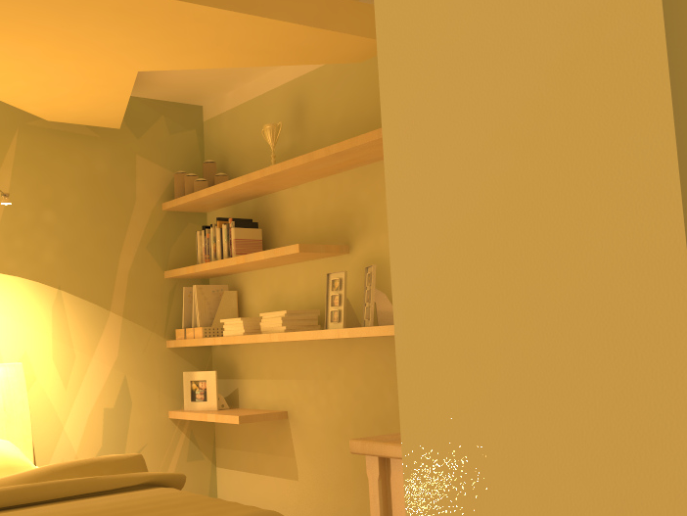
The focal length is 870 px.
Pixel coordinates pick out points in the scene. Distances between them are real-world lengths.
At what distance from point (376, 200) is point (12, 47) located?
67.0 inches

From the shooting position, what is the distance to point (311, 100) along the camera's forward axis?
4.41 meters

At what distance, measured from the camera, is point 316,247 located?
4033mm

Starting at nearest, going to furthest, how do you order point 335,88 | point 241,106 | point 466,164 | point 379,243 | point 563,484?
point 563,484 → point 466,164 → point 379,243 → point 335,88 → point 241,106

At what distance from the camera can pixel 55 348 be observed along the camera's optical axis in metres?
4.54

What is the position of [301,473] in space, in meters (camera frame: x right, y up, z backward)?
(-0.21, -1.09, -4.42)

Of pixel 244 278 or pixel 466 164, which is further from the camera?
pixel 244 278

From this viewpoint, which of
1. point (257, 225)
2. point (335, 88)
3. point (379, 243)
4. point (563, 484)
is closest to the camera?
point (563, 484)

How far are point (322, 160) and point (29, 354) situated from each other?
74.4 inches

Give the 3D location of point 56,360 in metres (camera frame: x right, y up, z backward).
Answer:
(-1.52, -0.55, -4.53)

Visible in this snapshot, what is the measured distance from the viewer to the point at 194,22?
326cm

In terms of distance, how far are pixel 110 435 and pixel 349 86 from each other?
227 cm

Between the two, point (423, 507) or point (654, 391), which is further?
point (423, 507)

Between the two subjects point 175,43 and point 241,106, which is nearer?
point 175,43

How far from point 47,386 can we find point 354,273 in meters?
1.76

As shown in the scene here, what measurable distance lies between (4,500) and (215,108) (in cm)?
293

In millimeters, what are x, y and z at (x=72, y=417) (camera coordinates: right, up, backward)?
(-1442, -851, -4557)

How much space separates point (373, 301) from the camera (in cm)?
367

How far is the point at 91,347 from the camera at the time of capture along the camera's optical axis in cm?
466

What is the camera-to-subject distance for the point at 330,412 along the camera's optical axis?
425 cm

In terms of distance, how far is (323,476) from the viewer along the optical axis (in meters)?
4.28

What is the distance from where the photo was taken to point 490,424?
0.84 meters

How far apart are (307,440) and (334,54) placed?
1913 mm
